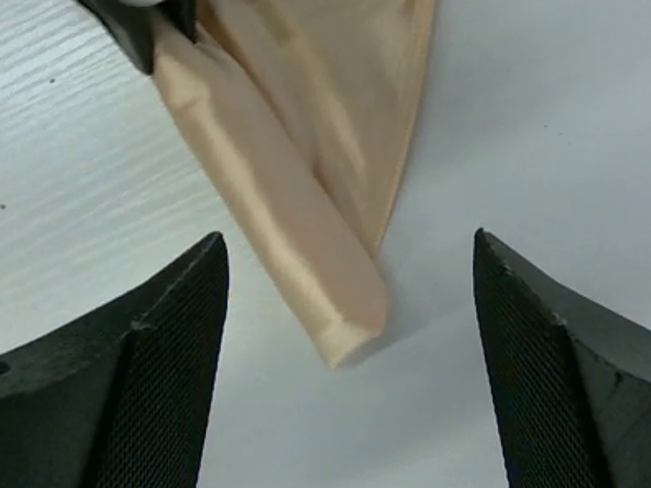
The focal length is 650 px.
Forward gap along the tool axis between gripper tips and the roll located at (x=333, y=314)? Round it. Tell me briefly. -> It's 4 centimeters.
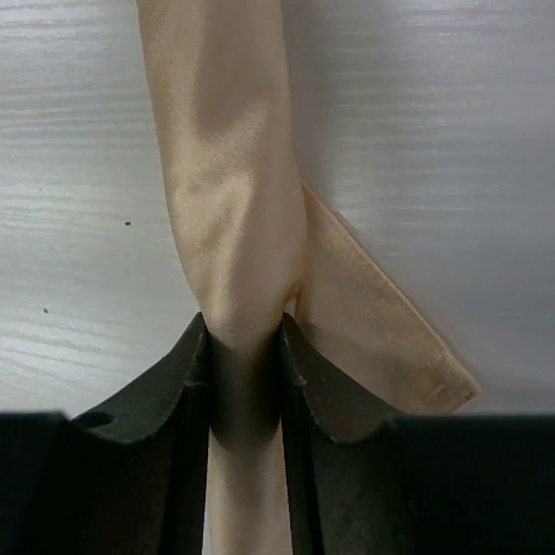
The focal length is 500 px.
Forward gap along the tool axis between gripper tips and the napkin located at (x=230, y=150)? Round it. Tell me briefly. -> It's 2 centimeters.
